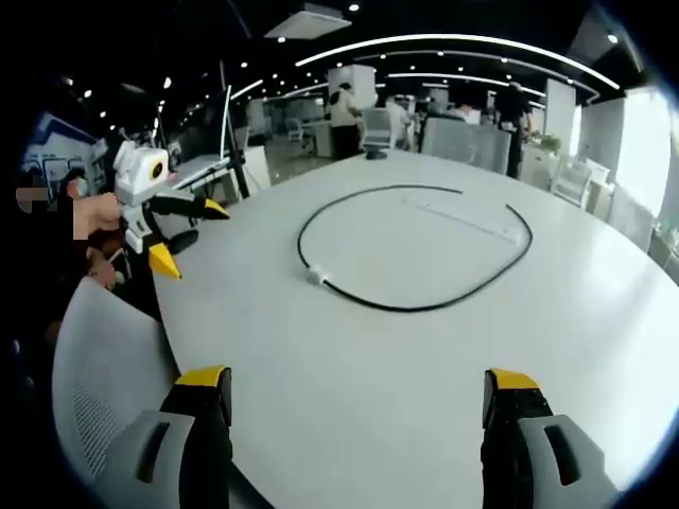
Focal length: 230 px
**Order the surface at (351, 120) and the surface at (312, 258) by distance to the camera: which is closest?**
surface at (312, 258)

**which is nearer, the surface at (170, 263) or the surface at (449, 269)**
surface at (170, 263)

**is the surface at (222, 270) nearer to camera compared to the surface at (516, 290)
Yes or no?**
No.

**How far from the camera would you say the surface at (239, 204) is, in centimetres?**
63.6

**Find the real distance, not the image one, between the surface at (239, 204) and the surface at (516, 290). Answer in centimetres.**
74.0

